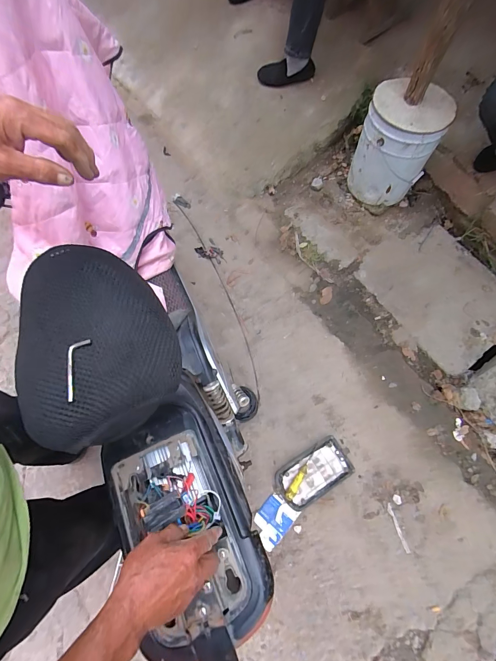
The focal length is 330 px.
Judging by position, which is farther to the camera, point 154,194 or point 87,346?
point 154,194

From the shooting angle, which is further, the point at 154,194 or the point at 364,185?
the point at 364,185

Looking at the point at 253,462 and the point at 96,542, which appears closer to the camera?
the point at 96,542

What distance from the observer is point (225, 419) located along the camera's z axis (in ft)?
2.70

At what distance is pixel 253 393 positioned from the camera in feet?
4.02

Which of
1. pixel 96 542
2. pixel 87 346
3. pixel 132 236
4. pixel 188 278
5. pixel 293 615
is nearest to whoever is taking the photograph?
pixel 87 346

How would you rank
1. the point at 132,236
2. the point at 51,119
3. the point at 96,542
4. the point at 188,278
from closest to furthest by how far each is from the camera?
the point at 51,119, the point at 96,542, the point at 132,236, the point at 188,278

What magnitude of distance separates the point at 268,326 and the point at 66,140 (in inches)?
40.83

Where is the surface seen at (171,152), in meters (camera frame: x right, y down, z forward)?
(-0.382, -0.890, 1.638)

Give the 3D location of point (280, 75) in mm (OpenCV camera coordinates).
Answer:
(165, -1275, 1638)

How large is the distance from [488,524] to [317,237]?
1264mm

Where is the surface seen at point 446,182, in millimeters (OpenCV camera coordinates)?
(954, -711, 1570)

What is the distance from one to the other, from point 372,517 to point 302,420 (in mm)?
393

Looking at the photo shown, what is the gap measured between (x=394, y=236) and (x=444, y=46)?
67.1 centimetres

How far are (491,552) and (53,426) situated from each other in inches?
56.78

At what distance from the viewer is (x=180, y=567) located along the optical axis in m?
0.39

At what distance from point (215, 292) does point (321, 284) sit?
0.46 m

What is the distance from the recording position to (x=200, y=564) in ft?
1.35

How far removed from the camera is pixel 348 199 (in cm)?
157.3

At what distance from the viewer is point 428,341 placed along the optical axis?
4.446 ft

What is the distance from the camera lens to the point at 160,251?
0.91 m

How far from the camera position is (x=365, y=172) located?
1426mm

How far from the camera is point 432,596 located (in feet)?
3.45
